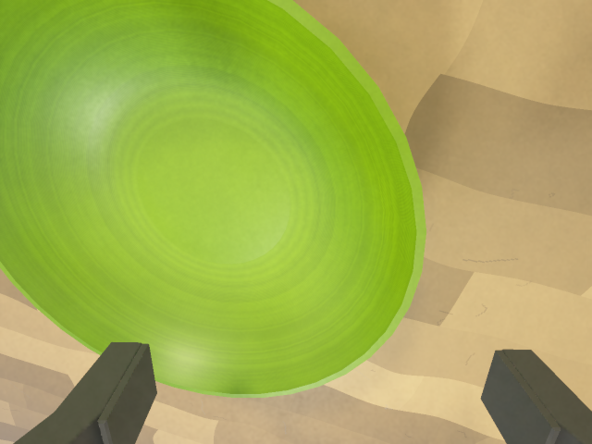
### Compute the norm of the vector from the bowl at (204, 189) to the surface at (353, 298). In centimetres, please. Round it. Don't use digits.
Nine centimetres

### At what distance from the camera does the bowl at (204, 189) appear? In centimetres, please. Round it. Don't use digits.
Seventeen centimetres

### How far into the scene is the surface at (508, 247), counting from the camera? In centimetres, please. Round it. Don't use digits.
Sixteen centimetres

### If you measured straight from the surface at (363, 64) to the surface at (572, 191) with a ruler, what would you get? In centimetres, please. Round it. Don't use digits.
Ten centimetres

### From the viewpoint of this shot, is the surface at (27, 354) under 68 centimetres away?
Yes

